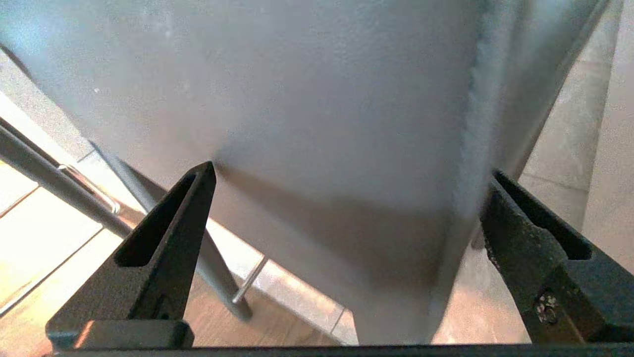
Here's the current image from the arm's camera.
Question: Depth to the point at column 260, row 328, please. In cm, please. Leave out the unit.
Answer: 70.9

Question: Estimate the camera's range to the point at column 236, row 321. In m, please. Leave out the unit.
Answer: 0.728

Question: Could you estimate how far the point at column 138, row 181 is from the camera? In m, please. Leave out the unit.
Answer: 0.382

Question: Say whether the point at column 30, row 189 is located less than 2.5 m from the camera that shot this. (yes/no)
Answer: Yes

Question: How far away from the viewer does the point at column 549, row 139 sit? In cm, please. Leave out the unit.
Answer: 96.3

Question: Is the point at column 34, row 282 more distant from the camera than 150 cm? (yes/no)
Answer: No

